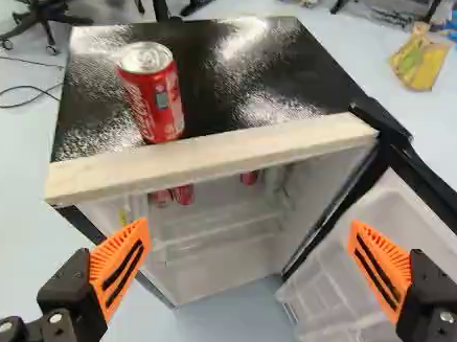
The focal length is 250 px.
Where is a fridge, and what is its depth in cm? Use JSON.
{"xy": [249, 78], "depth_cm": 41.5}
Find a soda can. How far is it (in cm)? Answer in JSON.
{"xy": [151, 98], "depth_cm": 26.0}
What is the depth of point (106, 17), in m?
2.10
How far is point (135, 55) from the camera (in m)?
0.25
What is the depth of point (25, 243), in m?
0.96
